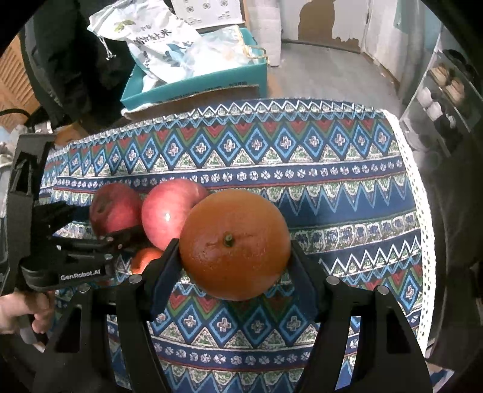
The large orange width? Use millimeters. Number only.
62
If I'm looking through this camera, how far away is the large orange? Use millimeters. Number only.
87
